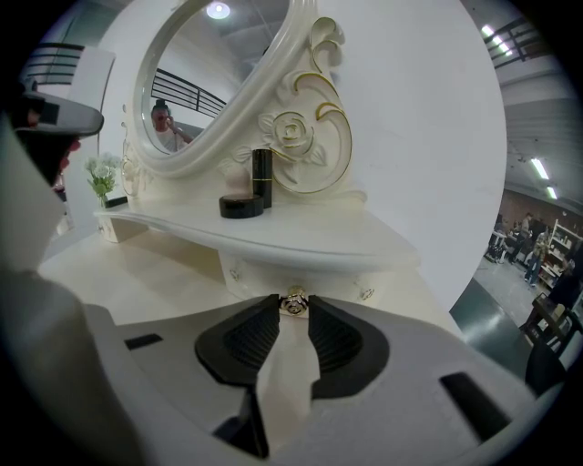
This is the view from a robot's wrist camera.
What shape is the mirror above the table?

The mirror looks oval, with a curved white frame.

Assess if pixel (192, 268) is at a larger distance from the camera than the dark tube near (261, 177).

Yes.

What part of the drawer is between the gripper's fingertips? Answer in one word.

Knob

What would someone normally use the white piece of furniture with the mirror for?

It is a dressing table, normally used for sitting at to do makeup or hair.

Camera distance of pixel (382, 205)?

About 8.1 inches.

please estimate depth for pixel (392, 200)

It's about 7.9 inches away.

